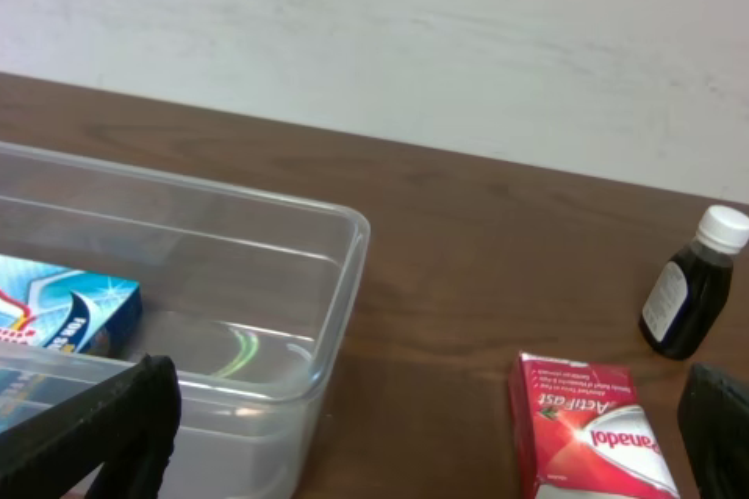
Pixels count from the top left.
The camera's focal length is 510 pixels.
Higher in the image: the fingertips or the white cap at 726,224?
the white cap at 726,224
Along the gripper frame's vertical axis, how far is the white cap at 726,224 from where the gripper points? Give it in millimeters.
down: 70 millimeters
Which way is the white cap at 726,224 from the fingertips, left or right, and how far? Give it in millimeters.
right: 191 millimeters
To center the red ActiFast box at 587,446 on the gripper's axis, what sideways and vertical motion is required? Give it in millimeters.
right: 77 millimeters, down: 135 millimeters
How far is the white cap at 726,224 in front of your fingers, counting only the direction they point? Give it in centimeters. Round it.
approximately 22 centimeters
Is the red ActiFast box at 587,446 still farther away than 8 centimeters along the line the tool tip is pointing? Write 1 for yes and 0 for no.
1
